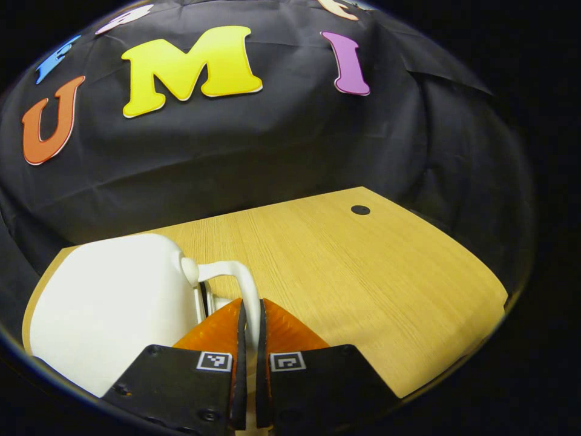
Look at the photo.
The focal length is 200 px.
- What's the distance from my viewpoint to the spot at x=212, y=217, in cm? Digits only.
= 48.7
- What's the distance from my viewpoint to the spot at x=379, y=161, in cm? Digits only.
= 62.4
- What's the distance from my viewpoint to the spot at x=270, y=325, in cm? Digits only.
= 9.5
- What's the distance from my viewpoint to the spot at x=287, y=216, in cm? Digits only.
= 48.1
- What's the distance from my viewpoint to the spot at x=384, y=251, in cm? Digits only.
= 34.9
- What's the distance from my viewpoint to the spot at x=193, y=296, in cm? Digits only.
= 13.8
